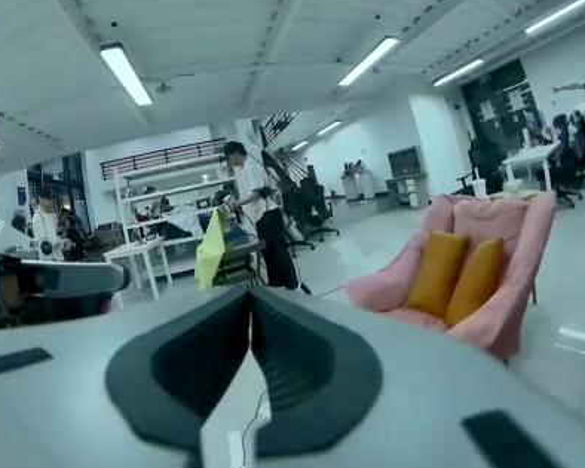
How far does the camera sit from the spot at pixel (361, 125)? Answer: The camera is 196.3 in from the spot at pixel (361, 125).
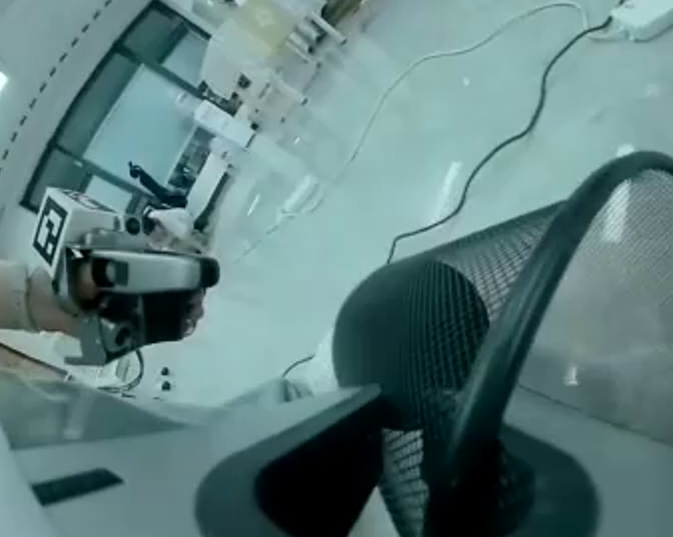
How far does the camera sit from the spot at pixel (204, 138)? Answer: The camera is 160.7 in from the spot at pixel (204, 138).
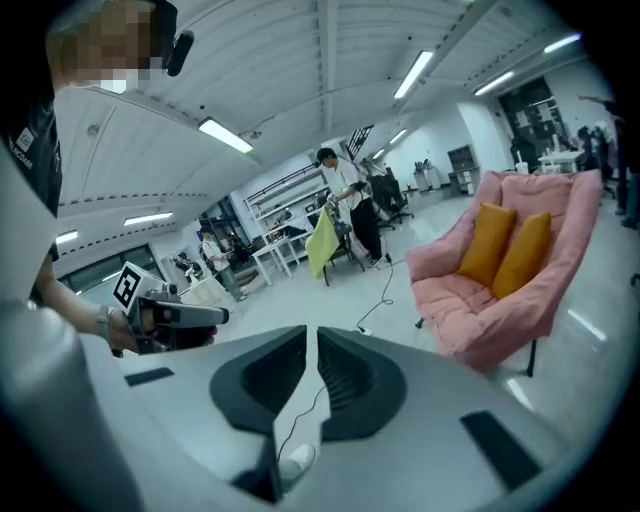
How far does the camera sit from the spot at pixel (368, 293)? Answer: The camera is 58.2 in from the spot at pixel (368, 293).
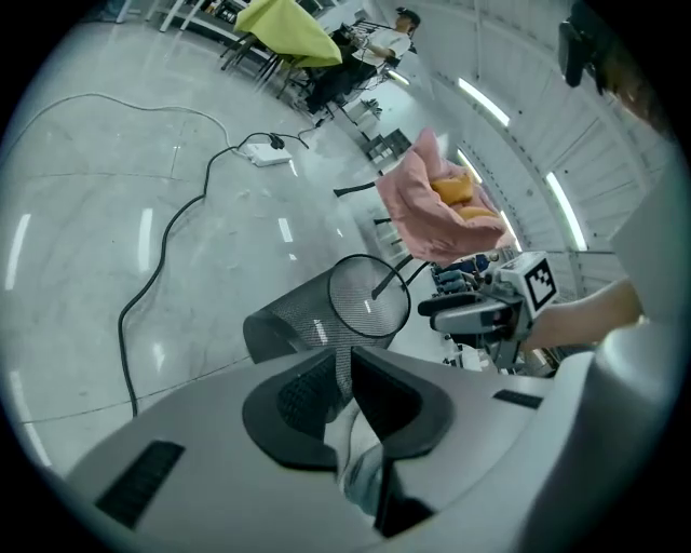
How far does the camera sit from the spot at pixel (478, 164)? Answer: The camera is 132.7 in from the spot at pixel (478, 164).
